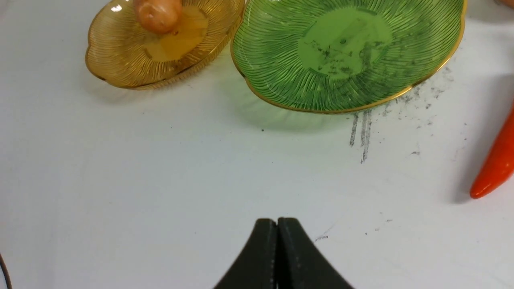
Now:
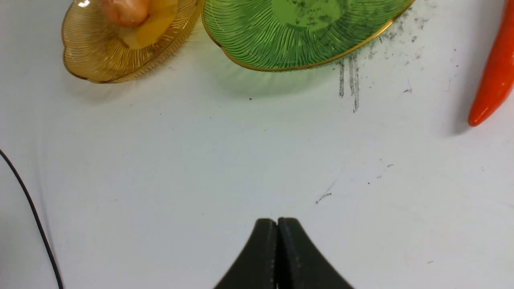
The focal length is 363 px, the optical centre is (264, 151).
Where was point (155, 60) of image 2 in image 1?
[176, 76]
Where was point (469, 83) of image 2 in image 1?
[474, 157]
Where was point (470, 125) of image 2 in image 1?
[471, 197]
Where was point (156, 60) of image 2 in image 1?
[177, 76]
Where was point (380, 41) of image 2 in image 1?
[396, 102]
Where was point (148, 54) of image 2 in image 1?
[170, 69]
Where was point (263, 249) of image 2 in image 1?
on the gripper
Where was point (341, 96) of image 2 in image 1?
[351, 145]
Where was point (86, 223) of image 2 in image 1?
[73, 221]
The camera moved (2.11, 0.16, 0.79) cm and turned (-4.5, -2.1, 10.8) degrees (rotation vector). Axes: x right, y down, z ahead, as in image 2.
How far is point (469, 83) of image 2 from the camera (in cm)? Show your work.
Match in image 1: (474, 157)
Lens distortion: small
Corrected for the turn = (474, 157) rotated by (4.5, 2.1, -10.8) degrees = (488, 87)
Shift in x = 488 - 469 = 19 px
Pixels from centre = 488 - 264 = 224 px
Depth = (focal length · move right - pixels from centre · move ahead) / shift = (363 · 2.11 - 224 · 0.79) / 19 = (765.93 - 176.96) / 19 = 588.97 / 19 = 31.0 cm
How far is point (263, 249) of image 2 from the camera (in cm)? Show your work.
Match in image 1: it moves with the camera, so can't triangulate
Estimated depth ≈ 9.3 cm
